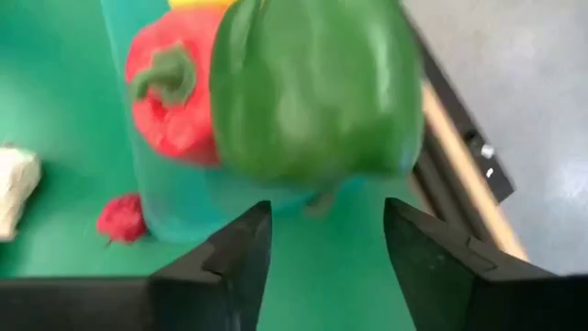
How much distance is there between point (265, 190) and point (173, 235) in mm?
74

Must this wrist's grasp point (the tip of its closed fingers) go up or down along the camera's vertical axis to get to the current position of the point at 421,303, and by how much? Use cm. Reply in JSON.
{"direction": "down", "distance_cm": 1.8}

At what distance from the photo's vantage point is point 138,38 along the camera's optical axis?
0.507ft

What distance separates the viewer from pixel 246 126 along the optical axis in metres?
0.101

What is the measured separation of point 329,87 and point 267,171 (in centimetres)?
3.4

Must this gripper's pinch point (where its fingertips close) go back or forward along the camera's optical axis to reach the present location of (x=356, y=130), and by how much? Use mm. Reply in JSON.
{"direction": "back", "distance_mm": 21}

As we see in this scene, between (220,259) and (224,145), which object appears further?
(224,145)

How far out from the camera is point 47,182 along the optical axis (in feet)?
0.771

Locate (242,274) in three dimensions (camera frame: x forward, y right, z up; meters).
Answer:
(0.071, -0.012, -0.026)

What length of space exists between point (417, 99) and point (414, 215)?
3.6 centimetres

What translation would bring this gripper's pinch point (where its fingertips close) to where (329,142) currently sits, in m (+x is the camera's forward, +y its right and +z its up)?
(-0.019, 0.000, 0.025)

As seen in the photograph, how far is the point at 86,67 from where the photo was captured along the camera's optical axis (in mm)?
254

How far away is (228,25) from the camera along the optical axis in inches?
4.04

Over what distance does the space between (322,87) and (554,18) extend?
1312mm

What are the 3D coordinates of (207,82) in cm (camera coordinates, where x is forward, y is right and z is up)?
(14.0, -4.0, 3.9)

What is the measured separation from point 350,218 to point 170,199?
13.0cm

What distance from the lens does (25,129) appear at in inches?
9.77

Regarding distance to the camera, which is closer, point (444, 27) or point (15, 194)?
point (15, 194)

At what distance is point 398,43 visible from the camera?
8.9cm

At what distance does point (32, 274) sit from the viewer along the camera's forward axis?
0.220m

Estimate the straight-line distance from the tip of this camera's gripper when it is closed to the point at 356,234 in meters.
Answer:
0.098

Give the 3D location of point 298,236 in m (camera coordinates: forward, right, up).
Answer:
(0.202, 0.003, -0.048)

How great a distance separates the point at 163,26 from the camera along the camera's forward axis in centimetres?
14.9

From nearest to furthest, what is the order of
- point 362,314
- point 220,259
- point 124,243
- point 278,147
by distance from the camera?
point 220,259 < point 278,147 < point 362,314 < point 124,243

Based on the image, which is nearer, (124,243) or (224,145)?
(224,145)

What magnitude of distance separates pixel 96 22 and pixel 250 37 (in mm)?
248

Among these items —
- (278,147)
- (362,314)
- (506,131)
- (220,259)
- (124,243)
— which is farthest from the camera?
(506,131)
